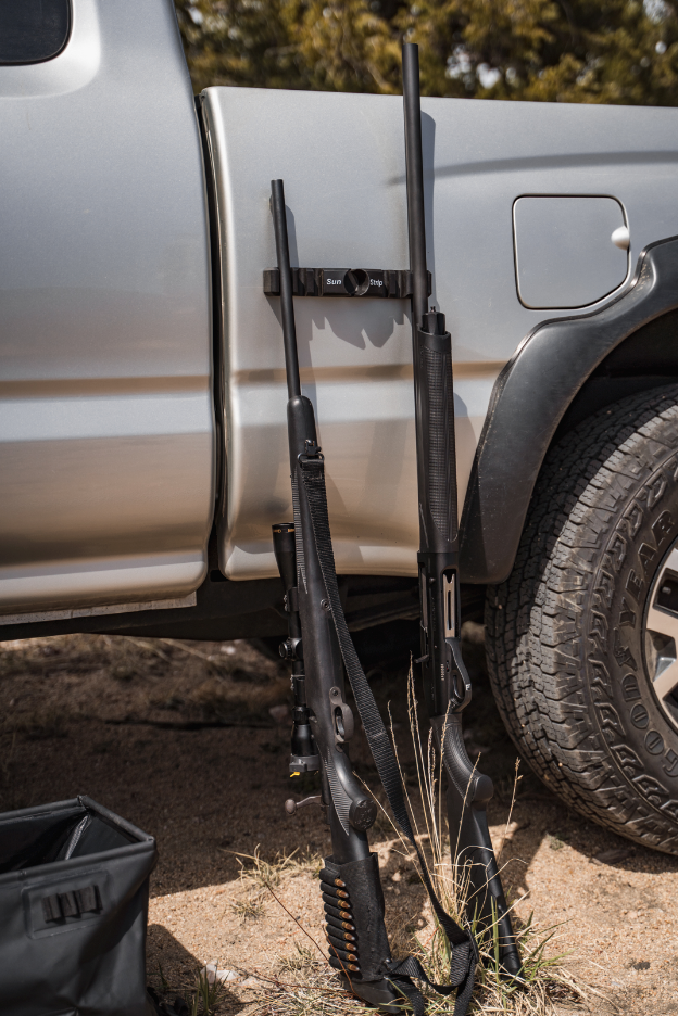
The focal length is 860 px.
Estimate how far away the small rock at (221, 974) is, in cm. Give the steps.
Opposite edges: (205, 965), (240, 979)
Real size ~ 7.2 cm
Size in the image = sqrt((240 - 205)**2 + (979 - 965)**2) = 38 px
Depth = focal length * real size / size in the image = 860 * 7.2 / 38 = 162.9 cm
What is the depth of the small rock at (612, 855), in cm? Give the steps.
Opposite edges: (594, 863), (631, 849)
Real size ~ 9.3 cm
Size in the image = sqrt((631 - 594)**2 + (863 - 849)**2) = 40 px
Depth = focal length * real size / size in the image = 860 * 9.3 / 40 = 200.0 cm
